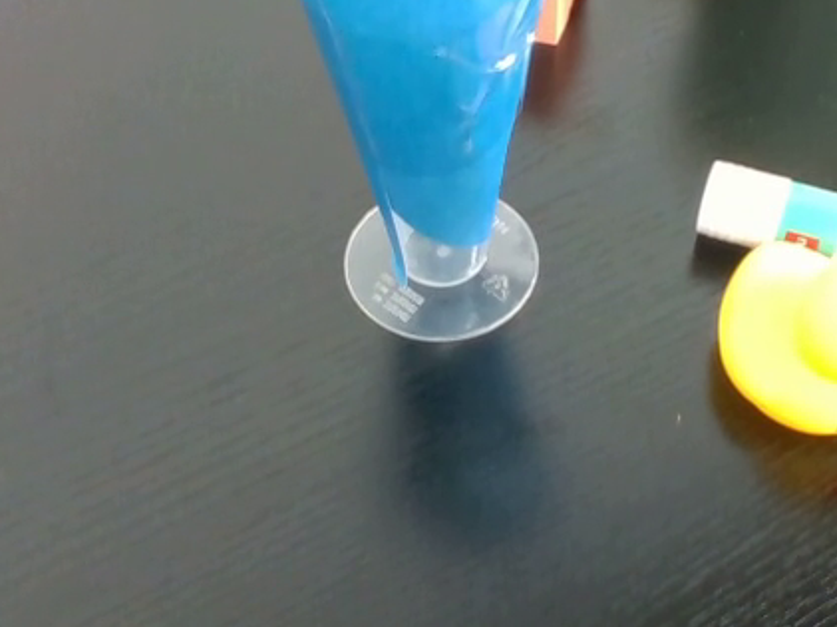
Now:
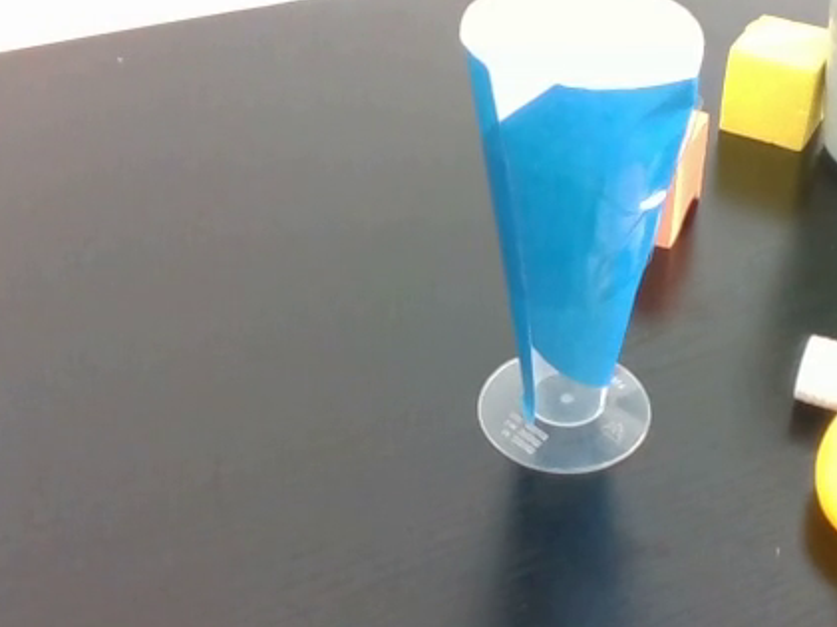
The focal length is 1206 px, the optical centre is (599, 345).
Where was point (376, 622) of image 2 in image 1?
[244, 536]
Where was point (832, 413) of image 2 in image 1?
[738, 250]
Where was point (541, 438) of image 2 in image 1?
[417, 303]
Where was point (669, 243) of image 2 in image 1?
[554, 39]
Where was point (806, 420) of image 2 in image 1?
[711, 255]
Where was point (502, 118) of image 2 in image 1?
out of view
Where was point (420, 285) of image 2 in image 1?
[271, 109]
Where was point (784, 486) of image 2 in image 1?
[687, 339]
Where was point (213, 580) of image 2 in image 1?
[58, 500]
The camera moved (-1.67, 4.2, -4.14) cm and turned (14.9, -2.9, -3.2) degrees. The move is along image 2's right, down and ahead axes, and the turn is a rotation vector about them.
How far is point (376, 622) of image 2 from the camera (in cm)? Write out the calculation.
Match in image 1: (244, 536)
Lens distortion: small
With the camera's turn undone = (244, 536) rotated by (-14.9, 2.9, 3.2) degrees = (265, 853)
Disparity in y = 853 − 622 = 231 px
Pixels from centre = 853 − 345 = 508 px
Depth = (focal length × move down − pixels from centre × move ahead) / disparity = (1206 × 4.2 − 508 × (-4.14)) / 231 = (5065.2 − (-2103.12)) / 231 = 7168.32 / 231 = 31.0 cm
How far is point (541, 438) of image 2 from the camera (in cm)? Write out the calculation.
Match in image 1: (417, 303)
Lens distortion: small
With the camera's turn undone = (417, 303) rotated by (-14.9, 2.9, 3.2) degrees = (469, 612)
Disparity in y = 612 − 438 = 174 px
Pixels from centre = 612 − 345 = 267 px
Depth = (focal length × move down − pixels from centre × move ahead) / disparity = (1206 × 4.2 − 267 × (-4.14)) / 174 = (5065.2 − (-1105.38)) / 174 = 6170.58 / 174 = 35.5 cm
